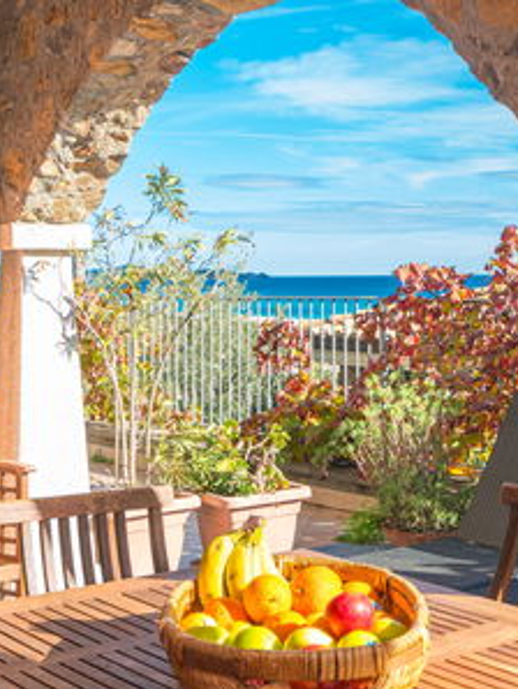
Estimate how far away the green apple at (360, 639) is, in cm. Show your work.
Endpoints: (337, 642), (379, 639)
Physical span ≈ 5.9 cm
Apparent span = sqrt((379 - 337)^2 + (642 - 639)^2) = 42 px
Focal length ≈ 1090 px
Distance from the camera = focal length * physical span / apparent span = 1090 * 5.9 / 42 = 153.1 cm
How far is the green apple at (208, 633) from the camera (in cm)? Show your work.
Endpoints: (188, 633), (228, 633)
Physical span ≈ 5.9 cm
Apparent span = 228 - 188 = 40 px
Distance from the camera = focal length * physical span / apparent span = 1090 * 5.9 / 40 = 160.8 cm
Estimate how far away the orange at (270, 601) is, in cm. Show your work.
Endpoints: (241, 598), (292, 598)
Physical span ≈ 7.8 cm
Apparent span = 292 - 241 = 51 px
Distance from the camera = focal length * physical span / apparent span = 1090 * 7.8 / 51 = 166.7 cm
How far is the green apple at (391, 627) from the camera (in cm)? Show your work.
Endpoints: (372, 629), (406, 629)
Physical span ≈ 5.2 cm
Apparent span = 406 - 372 = 34 px
Distance from the camera = focal length * physical span / apparent span = 1090 * 5.2 / 34 = 166.7 cm
